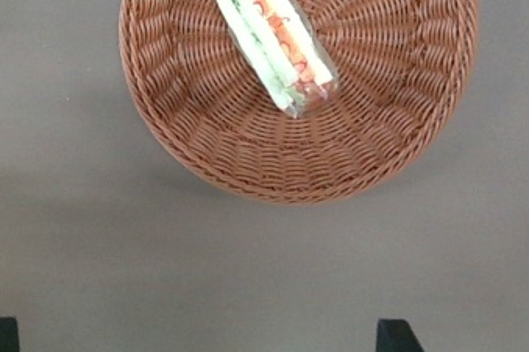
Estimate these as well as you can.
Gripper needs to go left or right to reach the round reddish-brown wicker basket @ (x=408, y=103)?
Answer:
Right
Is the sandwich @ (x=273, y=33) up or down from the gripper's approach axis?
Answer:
Up
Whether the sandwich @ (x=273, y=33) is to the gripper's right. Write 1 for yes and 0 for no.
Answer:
1
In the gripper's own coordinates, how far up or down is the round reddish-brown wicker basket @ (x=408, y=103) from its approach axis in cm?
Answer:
Up 1.7 centimetres
